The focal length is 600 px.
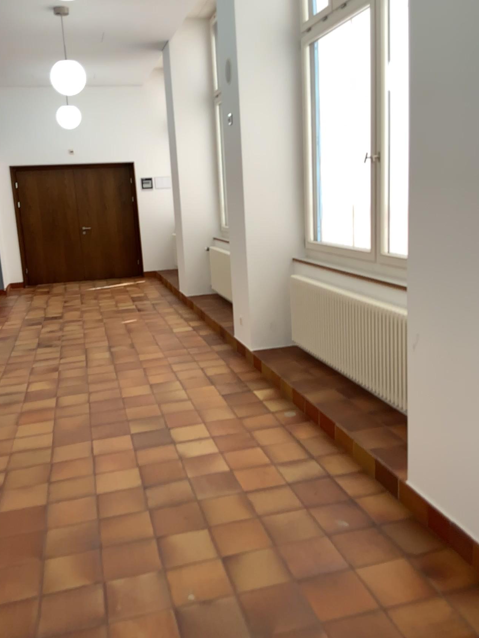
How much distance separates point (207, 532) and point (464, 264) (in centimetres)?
162

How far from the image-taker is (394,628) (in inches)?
84.4

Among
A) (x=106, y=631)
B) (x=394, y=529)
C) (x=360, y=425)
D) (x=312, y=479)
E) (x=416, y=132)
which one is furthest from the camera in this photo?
(x=360, y=425)

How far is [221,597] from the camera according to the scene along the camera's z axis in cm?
233

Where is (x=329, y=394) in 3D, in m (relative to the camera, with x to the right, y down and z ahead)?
(0.64, 0.54, 4.28)

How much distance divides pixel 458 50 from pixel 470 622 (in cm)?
207

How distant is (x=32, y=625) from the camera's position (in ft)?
7.32

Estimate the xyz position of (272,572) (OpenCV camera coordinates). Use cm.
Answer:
(14, 103, 247)

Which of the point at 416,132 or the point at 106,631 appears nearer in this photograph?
the point at 106,631

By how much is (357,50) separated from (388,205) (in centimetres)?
115

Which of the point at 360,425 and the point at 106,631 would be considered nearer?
the point at 106,631

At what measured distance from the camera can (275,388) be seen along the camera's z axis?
15.2 ft

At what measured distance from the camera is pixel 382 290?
386 cm

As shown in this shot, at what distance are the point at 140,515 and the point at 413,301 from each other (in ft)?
5.42

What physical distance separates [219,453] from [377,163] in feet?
7.13

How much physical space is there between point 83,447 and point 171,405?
2.71 ft

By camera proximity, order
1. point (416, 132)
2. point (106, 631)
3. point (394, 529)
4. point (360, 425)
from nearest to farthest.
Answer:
1. point (106, 631)
2. point (416, 132)
3. point (394, 529)
4. point (360, 425)

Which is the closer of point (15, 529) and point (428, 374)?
point (428, 374)

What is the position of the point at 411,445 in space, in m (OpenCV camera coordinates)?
(0.82, 0.61, 2.90)

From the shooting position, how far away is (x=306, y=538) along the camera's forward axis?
2.69 m

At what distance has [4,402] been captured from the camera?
4.55m

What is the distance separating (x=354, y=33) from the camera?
164 inches

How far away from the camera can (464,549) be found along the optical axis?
252cm
